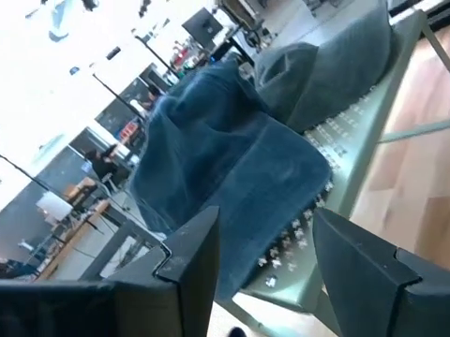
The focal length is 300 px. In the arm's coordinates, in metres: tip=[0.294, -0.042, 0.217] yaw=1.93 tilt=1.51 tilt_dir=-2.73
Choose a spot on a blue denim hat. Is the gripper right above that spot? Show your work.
Blue denim hat: at (217, 178)
Spot straight below the gripper: below the image
Error right in the image ≈ -0.049 m
Error up in the image ≈ 0.132 m
Image right, in the arm's axes = (cos(yaw), sin(yaw)) = (cos(1.93), sin(1.93)) = (-0.352, 0.936)
Image up, in the arm's axes = (-sin(yaw), cos(yaw)) = (-0.936, -0.352)
Move = error right · image right + error up · image up = -0.049 · (-0.352, 0.936) + 0.132 · (-0.936, -0.352) = (-0.106, -0.092) m
Target = tip + move = (0.294, -0.042) + (-0.106, -0.092) = (0.188, -0.134) m
Length of the move = √((-0.106)² + (-0.092)²) = 0.140 m
Lined up (within 0.02 m)? 0.140 ≥ 0.02, so no
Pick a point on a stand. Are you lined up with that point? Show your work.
Stand: at (376, 123)
Spot straight below the gripper: below the image
Error right in the image ≈ 0.075 m
Error up in the image ≈ 0.134 m
Image right, in the arm's axes = (cos(yaw), sin(yaw)) = (cos(1.93), sin(1.93)) = (-0.352, 0.936)
Image up, in the arm's axes = (-sin(yaw), cos(yaw)) = (-0.936, -0.352)
Move = error right · image right + error up · image up = 0.075 · (-0.352, 0.936) + 0.134 · (-0.936, -0.352) = (-0.152, 0.023) m
Target = tip + move = (0.294, -0.042) + (-0.152, 0.023) = (0.142, -0.019) m
Length of the move = √((-0.152)² + 0.023²) = 0.154 m
Lined up (within 0.02 m)? 0.154 ≥ 0.02, so no
